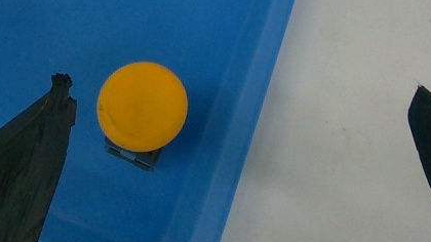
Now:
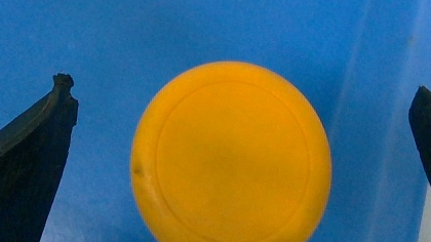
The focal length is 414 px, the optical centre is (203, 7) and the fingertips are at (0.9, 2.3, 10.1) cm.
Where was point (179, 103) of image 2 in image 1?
[120, 79]
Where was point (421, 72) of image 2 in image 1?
[258, 71]
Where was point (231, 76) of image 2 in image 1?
[146, 68]
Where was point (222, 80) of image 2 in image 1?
[140, 70]
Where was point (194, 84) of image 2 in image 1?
[128, 71]
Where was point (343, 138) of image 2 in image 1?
[217, 113]
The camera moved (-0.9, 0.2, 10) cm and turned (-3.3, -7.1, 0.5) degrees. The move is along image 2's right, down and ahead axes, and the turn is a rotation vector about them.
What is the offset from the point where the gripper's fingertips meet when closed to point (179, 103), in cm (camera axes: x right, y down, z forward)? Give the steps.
Same point in image 1: (120, 79)
Lens distortion: small
Corrected for the turn = (120, 79) rotated by (3.3, 7.1, -0.5) degrees = (173, 54)
Parallax in y = 54 - 103 = -49 px
Pixels from centre = 54 - 7 = 47 px
Depth = (focal length × move down - pixels from centre × move ahead) / parallax = (414 × 0.2 - 47 × 10) / (-49) = (82.8 - 470) / (-49) = -387.2 / (-49) = 7.9 cm
Right of the camera = (x - centre x) × depth / focal length = (179 - 203) × 7.9 / 414 = -0.5 cm
Down from the camera = (y - centre y) × depth / focal length = (103 - 7) × 7.9 / 414 = 1.8 cm
From the fingertips = (right, down, depth) - fingertips = (-0.5, 1.8, 7.9) - (0.9, 2.3, 10.1) = (-1.4, -0.5, -2.2) cm
Between the fingers? maybe
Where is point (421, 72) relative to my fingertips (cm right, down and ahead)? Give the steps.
Same point in image 1: (258, 71)
Lens distortion: small
Corrected for the turn = (258, 71) rotated by (3.3, 7.1, -0.5) degrees = (311, 47)
Parallax in x = 311 - 421 = -110 px
Pixels from centre = 311 - 203 = 108 px
Depth = (focal length × move right - pixels from centre × move ahead) / parallax = (414 × (-0.9) - 108 × 10) / (-110) = (-372.6 - 1080) / (-110) = -1452.6 / (-110) = 13.2 cm
Right of the camera = (x - centre x) × depth / focal length = (421 - 203) × 13.2 / 414 = 7.0 cm
Down from the camera = (y - centre y) × depth / focal length = (72 - 7) × 13.2 / 414 = 2.1 cm
From the fingertips = (right, down, depth) - fingertips = (7.0, 2.1, 13.2) - (0.9, 2.3, 10.1) = (6.1, -0.2, 3.1) cm
Between the fingers? no
